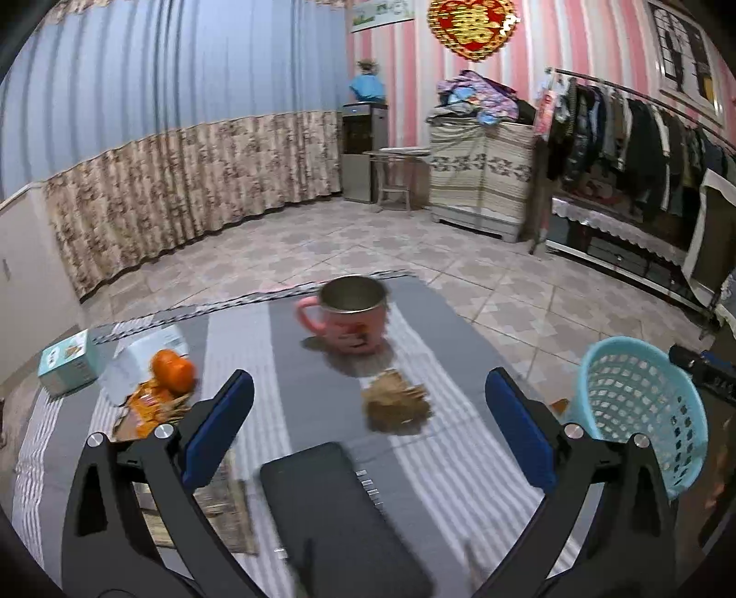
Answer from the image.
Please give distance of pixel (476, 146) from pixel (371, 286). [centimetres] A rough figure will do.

185

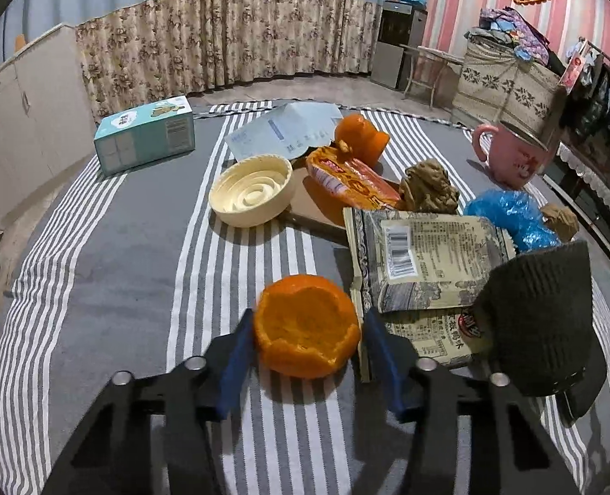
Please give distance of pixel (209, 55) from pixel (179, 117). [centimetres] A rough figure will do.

203

